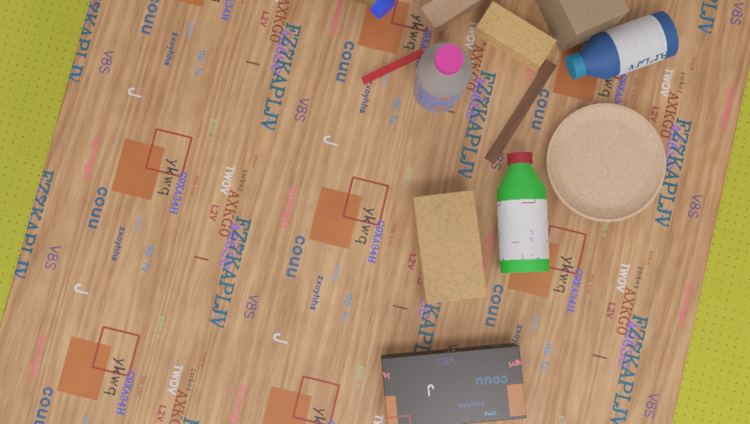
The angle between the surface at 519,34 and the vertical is 90°.
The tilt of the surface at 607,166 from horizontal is 0°.
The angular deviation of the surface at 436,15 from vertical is 90°.
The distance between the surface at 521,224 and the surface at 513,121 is 14.2 cm.
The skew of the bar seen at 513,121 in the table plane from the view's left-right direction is 57°.
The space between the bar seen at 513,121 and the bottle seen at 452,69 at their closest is 6.4 cm.
